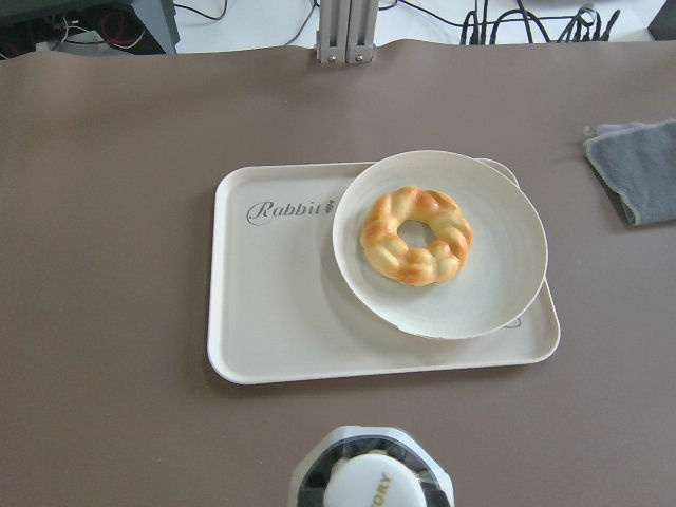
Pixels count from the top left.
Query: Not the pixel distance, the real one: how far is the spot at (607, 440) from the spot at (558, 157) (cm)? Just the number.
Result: 29.5
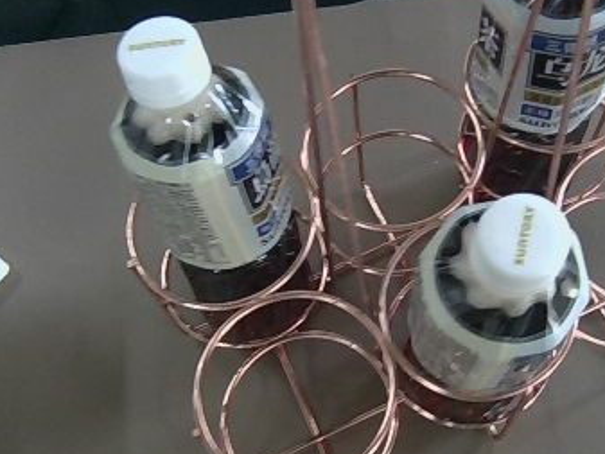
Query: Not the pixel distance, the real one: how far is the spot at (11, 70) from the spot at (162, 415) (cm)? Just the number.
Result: 26.8
